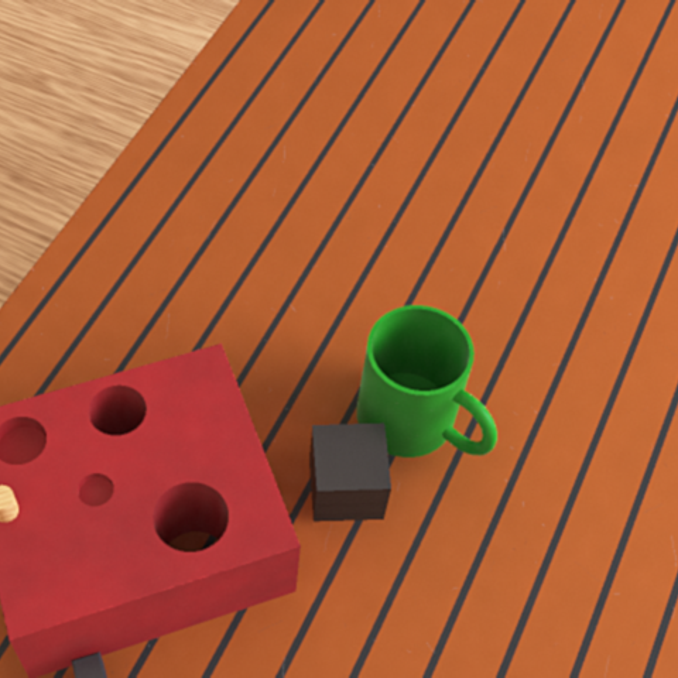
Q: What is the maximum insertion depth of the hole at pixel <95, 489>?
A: 6 mm
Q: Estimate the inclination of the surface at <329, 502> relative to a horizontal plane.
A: 90 degrees
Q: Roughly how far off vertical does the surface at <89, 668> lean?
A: 90 degrees
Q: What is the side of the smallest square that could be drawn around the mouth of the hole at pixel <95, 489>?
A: 23 mm
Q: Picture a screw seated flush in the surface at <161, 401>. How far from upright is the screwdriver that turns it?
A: 0 degrees
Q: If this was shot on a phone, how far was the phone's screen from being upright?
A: 57 degrees
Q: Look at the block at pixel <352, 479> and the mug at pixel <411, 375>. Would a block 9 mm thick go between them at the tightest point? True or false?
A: false
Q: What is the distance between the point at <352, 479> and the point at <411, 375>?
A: 128 mm
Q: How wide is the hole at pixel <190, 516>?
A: 47 mm
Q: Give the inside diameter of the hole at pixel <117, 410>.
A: 38 mm
